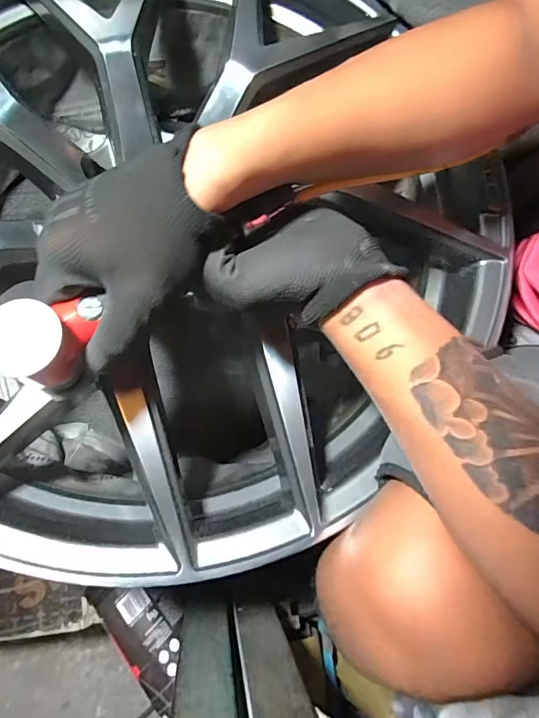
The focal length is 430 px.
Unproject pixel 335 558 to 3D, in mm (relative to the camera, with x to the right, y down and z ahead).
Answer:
(36, 130, 326)

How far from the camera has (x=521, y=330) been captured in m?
0.482

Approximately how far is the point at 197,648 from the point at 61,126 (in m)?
0.678

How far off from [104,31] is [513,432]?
48.0 cm

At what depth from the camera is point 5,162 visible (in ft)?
1.178

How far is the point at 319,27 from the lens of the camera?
1.509ft

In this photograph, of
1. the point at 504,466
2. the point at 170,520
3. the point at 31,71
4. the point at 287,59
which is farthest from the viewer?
the point at 31,71

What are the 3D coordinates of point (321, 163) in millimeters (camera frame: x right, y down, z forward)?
(27, -115, 242)

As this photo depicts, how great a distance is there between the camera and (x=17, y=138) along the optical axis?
33.9 centimetres

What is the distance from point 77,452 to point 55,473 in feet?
0.372

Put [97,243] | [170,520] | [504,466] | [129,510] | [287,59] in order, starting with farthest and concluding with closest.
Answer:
[287,59] → [129,510] → [170,520] → [504,466] → [97,243]

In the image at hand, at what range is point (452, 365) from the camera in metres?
0.250

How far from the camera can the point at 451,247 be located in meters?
0.397

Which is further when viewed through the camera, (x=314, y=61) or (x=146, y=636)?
(x=146, y=636)

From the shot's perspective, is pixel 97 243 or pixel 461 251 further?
pixel 461 251

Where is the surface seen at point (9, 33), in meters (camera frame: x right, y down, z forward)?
(-0.301, -0.377, 0.397)

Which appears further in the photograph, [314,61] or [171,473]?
[314,61]

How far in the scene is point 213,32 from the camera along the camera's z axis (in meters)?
0.492

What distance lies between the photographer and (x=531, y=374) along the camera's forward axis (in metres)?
0.414

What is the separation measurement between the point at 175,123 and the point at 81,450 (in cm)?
53.1

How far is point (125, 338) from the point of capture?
0.223m

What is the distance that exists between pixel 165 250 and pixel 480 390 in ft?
0.585

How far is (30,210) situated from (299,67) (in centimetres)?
43.5
